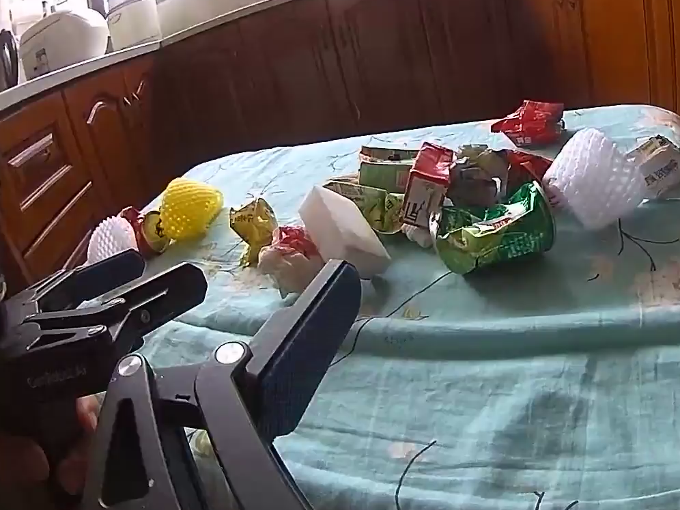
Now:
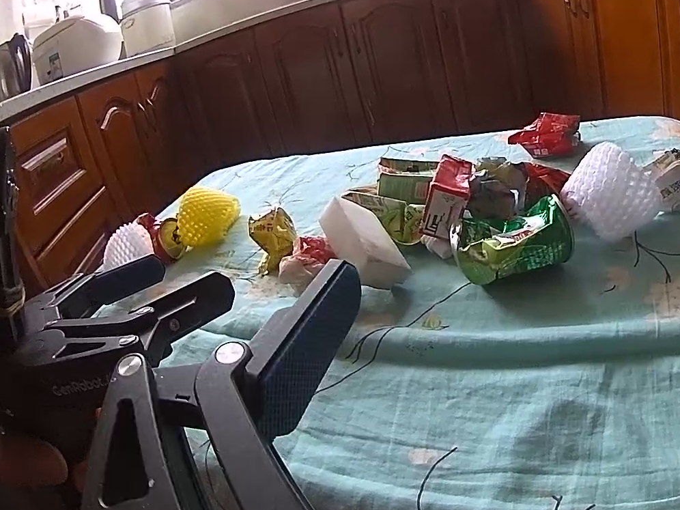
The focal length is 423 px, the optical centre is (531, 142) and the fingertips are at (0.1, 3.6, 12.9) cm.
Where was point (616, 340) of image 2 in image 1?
[600, 330]
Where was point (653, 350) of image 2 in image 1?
[638, 340]
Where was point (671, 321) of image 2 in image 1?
[656, 311]
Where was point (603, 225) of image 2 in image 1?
[585, 213]
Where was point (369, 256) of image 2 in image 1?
[348, 245]
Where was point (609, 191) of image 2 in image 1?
[591, 177]
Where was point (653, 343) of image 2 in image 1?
[638, 333]
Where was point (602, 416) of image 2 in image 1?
[585, 409]
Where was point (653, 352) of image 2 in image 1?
[638, 343]
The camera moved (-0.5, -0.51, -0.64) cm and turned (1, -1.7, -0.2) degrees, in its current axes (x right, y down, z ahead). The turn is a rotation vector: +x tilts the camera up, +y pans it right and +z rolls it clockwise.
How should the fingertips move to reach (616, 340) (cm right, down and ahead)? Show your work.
In image 1: (600, 330)
Lens distortion: too large to triangulate
Depth ≈ 22.2 cm
Right of the camera ≈ 4.9 cm
Down from the camera ≈ 11.4 cm
From the fingertips = (right, down, depth) - fingertips = (4.9, 11.4, 22.2) - (0.1, 3.6, 12.9) = (4.8, 7.8, 9.3) cm
Between the fingers? no
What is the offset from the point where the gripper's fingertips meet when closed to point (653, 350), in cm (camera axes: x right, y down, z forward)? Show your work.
In image 1: (638, 340)
Lens distortion: too large to triangulate
Depth ≈ 21.3 cm
Right of the camera ≈ 7.0 cm
Down from the camera ≈ 11.9 cm
From the fingertips = (right, down, depth) - fingertips = (7.0, 11.9, 21.3) - (0.1, 3.6, 12.9) = (6.9, 8.3, 8.4) cm
Between the fingers? no
